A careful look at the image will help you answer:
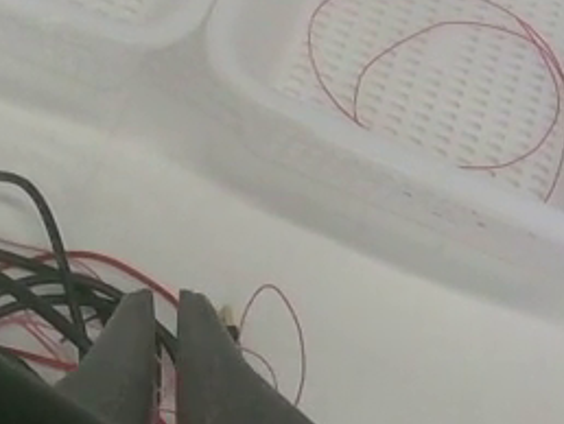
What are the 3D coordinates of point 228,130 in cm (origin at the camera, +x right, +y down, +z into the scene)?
(-3.3, -4.8, 50.4)

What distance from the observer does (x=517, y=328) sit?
49.4 centimetres

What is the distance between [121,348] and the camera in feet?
0.372

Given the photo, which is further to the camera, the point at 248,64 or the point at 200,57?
the point at 200,57

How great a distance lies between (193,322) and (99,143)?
36.8 cm

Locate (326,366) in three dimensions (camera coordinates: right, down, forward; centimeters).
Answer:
(2.2, 8.1, 45.6)

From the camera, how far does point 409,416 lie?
1.493 feet

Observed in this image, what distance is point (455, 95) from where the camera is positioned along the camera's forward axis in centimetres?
55.3

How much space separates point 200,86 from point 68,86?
0.078 metres

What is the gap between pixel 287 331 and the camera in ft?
1.505

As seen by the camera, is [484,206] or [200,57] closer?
[484,206]

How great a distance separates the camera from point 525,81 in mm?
571

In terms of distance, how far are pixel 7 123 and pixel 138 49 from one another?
4.72 inches

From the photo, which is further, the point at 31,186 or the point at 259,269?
the point at 259,269

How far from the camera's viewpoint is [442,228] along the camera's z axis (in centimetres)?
48.8

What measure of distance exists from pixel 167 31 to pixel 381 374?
21.1cm

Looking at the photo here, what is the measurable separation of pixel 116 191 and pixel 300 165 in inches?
4.03

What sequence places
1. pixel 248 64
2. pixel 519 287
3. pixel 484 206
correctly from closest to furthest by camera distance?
1. pixel 484 206
2. pixel 248 64
3. pixel 519 287

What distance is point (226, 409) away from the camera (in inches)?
3.68

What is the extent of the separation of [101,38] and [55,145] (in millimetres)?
104

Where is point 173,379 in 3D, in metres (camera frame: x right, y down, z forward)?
(-0.055, 0.084, 0.422)

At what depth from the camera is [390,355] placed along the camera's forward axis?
0.468m

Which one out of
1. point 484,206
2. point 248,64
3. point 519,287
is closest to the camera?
point 484,206
